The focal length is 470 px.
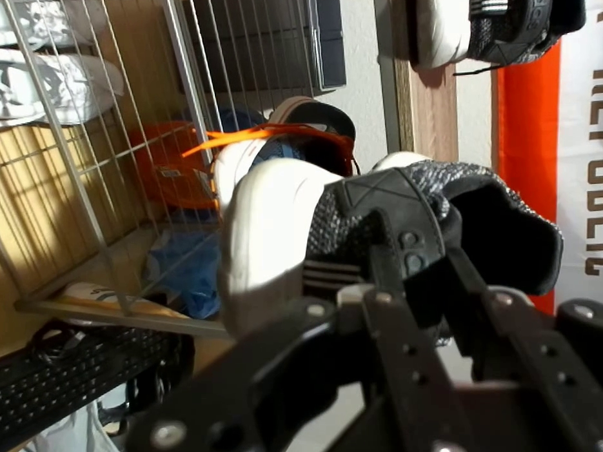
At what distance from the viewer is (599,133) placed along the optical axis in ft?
2.801

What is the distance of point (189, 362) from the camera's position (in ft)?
3.612

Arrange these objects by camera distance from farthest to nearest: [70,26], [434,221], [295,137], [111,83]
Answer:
1. [111,83]
2. [70,26]
3. [295,137]
4. [434,221]

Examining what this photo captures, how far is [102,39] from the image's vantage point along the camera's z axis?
879 millimetres

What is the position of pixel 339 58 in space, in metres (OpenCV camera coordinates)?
(0.082, -0.360, 1.011)

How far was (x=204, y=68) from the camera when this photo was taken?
3.446ft

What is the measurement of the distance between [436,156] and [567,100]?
0.536 meters

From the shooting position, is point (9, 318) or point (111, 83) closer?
point (9, 318)

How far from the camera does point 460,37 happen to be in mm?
340

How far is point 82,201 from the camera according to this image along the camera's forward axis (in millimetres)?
609

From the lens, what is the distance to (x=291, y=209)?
6.76 inches

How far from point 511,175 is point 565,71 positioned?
0.224m

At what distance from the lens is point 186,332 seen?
0.613m

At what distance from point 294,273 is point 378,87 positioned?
3.095ft

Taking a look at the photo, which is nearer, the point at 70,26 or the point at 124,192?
the point at 70,26

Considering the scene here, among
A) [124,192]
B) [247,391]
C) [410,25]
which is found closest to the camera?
[247,391]

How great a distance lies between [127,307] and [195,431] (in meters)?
0.618

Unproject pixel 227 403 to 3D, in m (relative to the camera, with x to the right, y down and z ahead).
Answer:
(-0.014, 0.033, 0.090)

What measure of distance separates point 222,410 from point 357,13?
1.038 metres

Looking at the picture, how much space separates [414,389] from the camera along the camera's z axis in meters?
0.085

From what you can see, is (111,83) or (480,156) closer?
(111,83)

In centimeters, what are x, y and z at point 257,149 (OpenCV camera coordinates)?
(-4.6, -7.9, 49.6)

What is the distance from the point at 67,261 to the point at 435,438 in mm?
881
